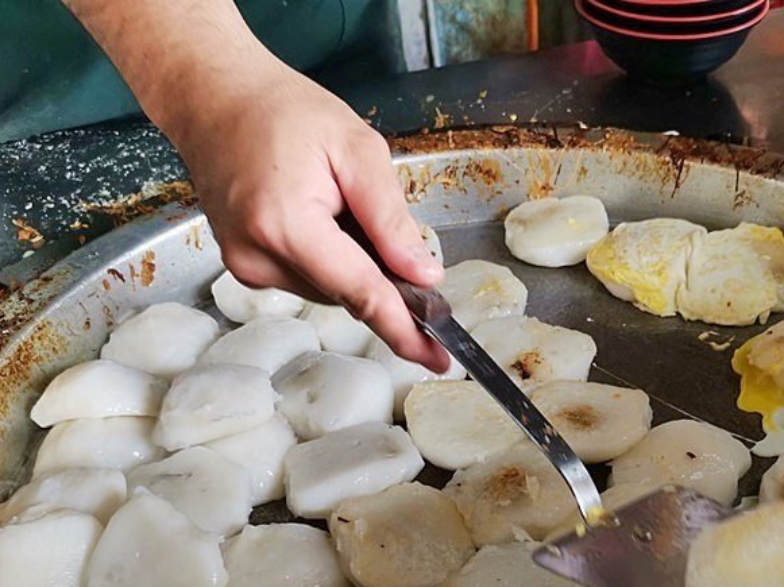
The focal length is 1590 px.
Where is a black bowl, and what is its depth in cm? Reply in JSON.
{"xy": [668, 56], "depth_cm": 97.9}
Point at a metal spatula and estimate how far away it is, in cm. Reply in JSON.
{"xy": [603, 539], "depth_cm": 60.8}
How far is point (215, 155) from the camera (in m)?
0.634
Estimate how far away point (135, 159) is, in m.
0.901
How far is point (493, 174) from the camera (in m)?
0.888
